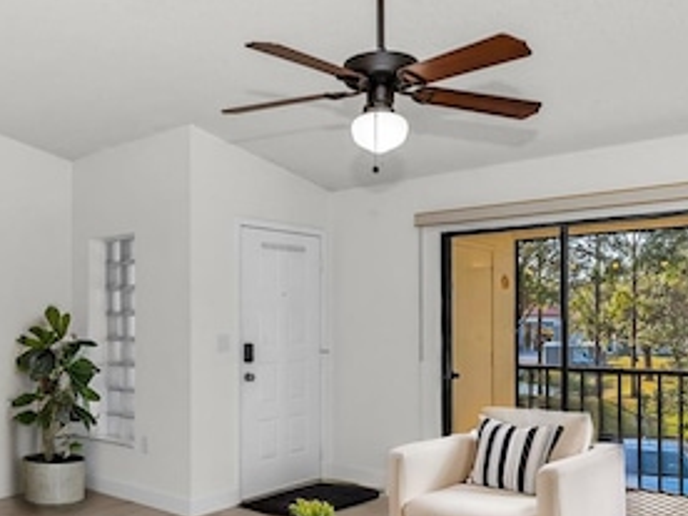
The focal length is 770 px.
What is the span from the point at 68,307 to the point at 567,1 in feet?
13.2

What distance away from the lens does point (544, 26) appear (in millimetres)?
3522

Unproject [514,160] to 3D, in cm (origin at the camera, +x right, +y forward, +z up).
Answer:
(109, 516, 60)

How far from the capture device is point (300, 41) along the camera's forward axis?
3.74 m

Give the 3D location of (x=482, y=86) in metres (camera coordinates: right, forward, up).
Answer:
(0.68, 4.04, 0.84)

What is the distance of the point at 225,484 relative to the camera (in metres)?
4.97

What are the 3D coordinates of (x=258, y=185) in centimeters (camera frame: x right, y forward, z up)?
(-61, 543, 49)

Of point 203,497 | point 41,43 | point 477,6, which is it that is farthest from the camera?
point 203,497

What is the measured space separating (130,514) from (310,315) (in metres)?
2.03

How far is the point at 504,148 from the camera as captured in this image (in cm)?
497

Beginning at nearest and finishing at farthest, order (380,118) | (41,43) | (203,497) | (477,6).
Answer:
(380,118), (477,6), (41,43), (203,497)

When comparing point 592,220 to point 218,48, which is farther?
point 592,220

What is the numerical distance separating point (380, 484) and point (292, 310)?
4.81 feet

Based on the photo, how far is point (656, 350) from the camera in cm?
476

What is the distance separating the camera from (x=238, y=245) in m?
5.24

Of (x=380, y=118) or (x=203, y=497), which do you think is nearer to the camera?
(x=380, y=118)

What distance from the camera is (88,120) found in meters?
4.99

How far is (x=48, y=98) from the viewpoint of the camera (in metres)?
4.68

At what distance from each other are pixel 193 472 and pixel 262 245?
1.69m

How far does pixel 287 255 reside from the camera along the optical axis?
18.9 feet

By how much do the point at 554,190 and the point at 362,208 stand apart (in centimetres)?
152

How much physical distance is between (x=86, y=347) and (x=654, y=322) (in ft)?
12.6

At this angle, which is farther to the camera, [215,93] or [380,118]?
[215,93]
